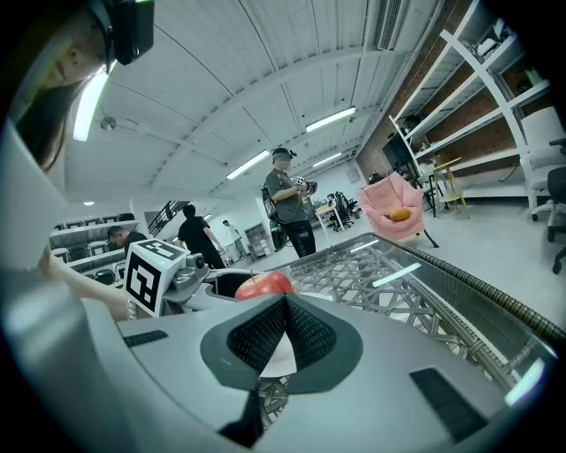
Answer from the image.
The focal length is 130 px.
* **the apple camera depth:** 0.15 m
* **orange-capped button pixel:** no orange-capped button in this image
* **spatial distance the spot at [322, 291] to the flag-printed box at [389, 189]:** not in the image
